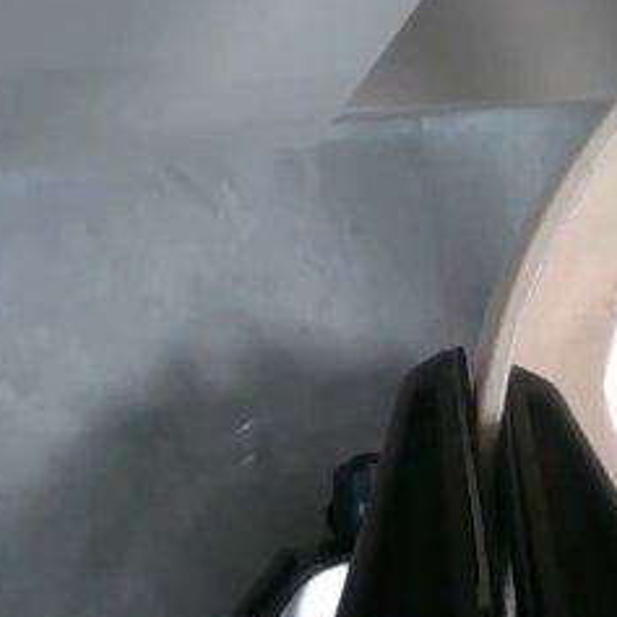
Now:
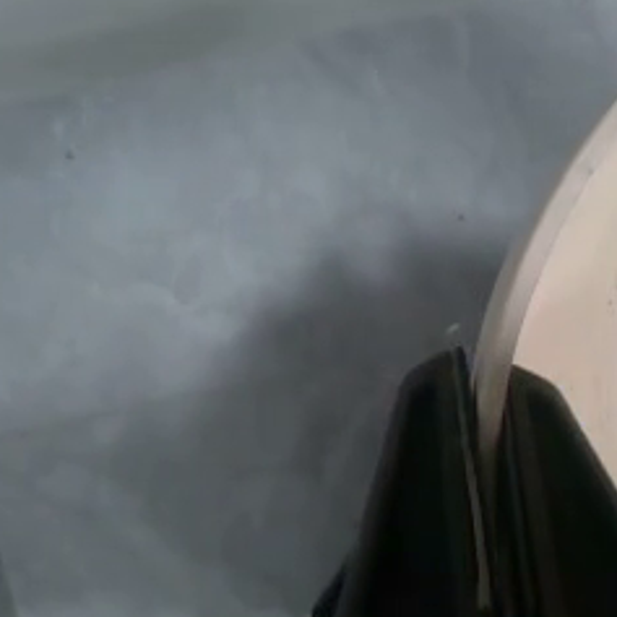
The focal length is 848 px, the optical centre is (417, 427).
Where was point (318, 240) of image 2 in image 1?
[168, 343]
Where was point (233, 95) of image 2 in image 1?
[88, 199]
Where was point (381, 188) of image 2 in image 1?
[231, 297]
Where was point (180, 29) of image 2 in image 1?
[68, 139]
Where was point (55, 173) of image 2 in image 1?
out of view
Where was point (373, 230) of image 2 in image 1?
[222, 336]
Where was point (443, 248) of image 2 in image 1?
[289, 356]
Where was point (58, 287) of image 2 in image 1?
out of view
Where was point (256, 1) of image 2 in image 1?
[148, 122]
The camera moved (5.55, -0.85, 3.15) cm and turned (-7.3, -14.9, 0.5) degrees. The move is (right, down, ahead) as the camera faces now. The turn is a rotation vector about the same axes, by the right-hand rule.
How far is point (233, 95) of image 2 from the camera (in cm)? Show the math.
Same point in image 1: (88, 199)
Lens distortion: small
Corrected for the turn = (88, 199) rotated by (7.3, 14.9, -0.5) degrees = (313, 99)
Parallax in x = 313 - 233 = 80 px
Pixels from centre = 313 - 417 = -104 px
Depth = (focal length * move right - pixels from centre * move ahead) / parallax = (848 * 5.55 - (-104) * 3.15) / 80 = (4706.4 - (-327.6)) / 80 = 5034 / 80 = 62.9 cm
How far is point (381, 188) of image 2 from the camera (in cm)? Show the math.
Same point in image 1: (231, 297)
Lens distortion: small
Corrected for the turn = (231, 297) rotated by (7.3, 14.9, -0.5) degrees = (451, 188)
Parallax in x = 451 - 381 = 70 px
Pixels from centre = 451 - 417 = 34 px
Depth = (focal length * move right - pixels from centre * move ahead) / parallax = (848 * 5.55 - 34 * 3.15) / 70 = (4706.4 - 107.1) / 70 = 4599.3 / 70 = 65.7 cm
